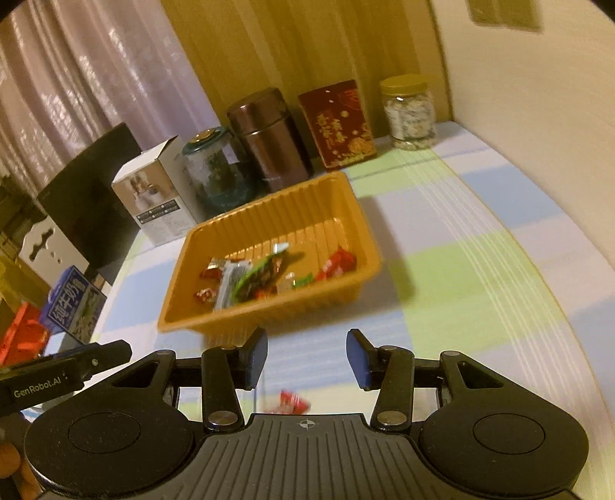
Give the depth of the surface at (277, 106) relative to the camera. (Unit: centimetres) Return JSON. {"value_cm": 44.9}
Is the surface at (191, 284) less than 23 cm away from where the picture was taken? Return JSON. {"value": false}
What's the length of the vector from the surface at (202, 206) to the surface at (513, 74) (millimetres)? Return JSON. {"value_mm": 635}
